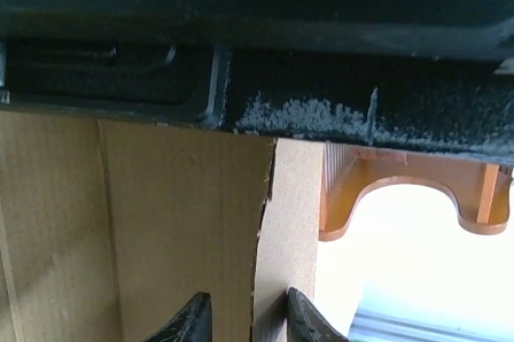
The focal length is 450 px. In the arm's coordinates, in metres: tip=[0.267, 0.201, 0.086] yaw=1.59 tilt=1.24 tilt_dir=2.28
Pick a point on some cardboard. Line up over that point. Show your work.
Cardboard: at (55, 235)
Where the gripper would land: (77, 271)
Error right in the picture ≈ -0.009 m
Error up in the picture ≈ 0.016 m
Picture right, in the arm's axes = (cos(yaw), sin(yaw)) = (cos(1.59), sin(1.59)) = (-0.019, 1.000)
Picture up, in the arm's axes = (-sin(yaw), cos(yaw)) = (-1.000, -0.019)
Move = error right * picture right + error up * picture up = -0.009 * (-0.019, 1.000) + 0.016 * (-1.000, -0.019) = (-0.016, -0.009) m
Goal = tip + move = (0.267, 0.201) + (-0.016, -0.009) = (0.251, 0.192) m
Length of the move = sqrt((-0.016)^2 + (-0.009)^2) = 0.018 m
Lined up before moving (within 0.02 m)? 0.018 < 0.02, so yes
